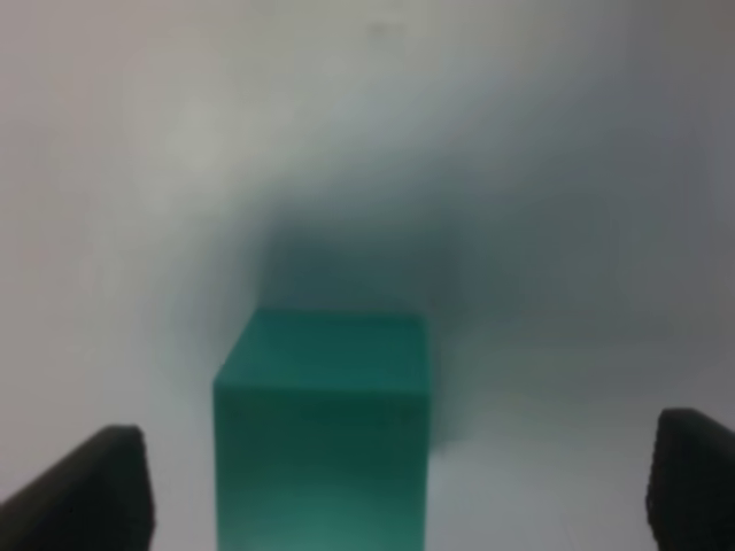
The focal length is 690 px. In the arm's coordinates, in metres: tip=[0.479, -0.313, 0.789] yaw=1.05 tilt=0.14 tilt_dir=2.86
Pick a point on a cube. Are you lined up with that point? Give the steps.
Cube: pixel (323, 431)
Where the gripper would land: (391, 426)
Gap right in the picture: about -0.013 m
Gap up in the picture: about 0.000 m
Picture right, in the arm's axes = (cos(yaw), sin(yaw)) = (cos(1.05), sin(1.05)) = (0.498, 0.867)
Picture up, in the arm's axes = (-sin(yaw), cos(yaw)) = (-0.867, 0.498)
Move = gap right * picture right + gap up * picture up = -0.013 * (0.498, 0.867) + 0.000 * (-0.867, 0.498) = (-0.006, -0.011) m
Goal = tip + move = (0.479, -0.313) + (-0.006, -0.011) = (0.473, -0.324) m
Distance to move = sqrt((-0.006)^2 + (-0.011)^2) = 0.013 m
Lined up (within 0.02 m)? 0.013 < 0.02, so yes
